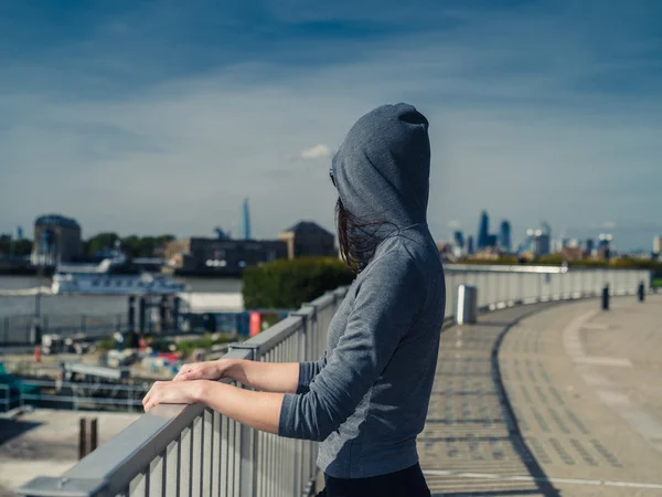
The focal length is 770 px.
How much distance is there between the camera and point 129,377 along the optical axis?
38.2m

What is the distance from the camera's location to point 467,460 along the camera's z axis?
19.7 ft

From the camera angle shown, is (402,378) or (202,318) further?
(202,318)

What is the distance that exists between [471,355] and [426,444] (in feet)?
18.1

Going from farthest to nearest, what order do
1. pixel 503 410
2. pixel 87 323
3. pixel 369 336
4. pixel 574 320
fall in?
pixel 87 323, pixel 574 320, pixel 503 410, pixel 369 336

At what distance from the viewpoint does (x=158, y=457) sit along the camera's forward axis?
1.91 m

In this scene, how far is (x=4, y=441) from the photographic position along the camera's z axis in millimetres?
32812

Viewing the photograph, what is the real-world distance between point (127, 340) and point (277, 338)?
150 ft

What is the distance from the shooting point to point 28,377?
41.9 m

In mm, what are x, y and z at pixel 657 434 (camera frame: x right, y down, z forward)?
(3033, 1730, 7121)

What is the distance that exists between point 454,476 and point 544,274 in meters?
22.7

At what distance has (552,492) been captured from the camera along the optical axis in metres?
5.34

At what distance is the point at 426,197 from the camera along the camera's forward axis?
85.2 inches

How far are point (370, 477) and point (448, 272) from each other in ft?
51.5

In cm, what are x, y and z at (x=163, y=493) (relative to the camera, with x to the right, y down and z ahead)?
(-42, 62, 194)

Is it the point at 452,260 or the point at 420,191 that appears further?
the point at 452,260

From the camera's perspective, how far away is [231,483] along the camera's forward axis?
112 inches

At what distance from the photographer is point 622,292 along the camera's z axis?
31.9 metres

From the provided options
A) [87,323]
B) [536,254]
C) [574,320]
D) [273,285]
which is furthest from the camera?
[87,323]

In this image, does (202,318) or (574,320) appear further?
(202,318)

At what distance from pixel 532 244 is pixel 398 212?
57215 millimetres

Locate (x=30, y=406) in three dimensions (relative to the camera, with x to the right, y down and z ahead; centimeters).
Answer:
(-1472, 775, 3747)

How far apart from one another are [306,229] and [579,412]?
44830mm
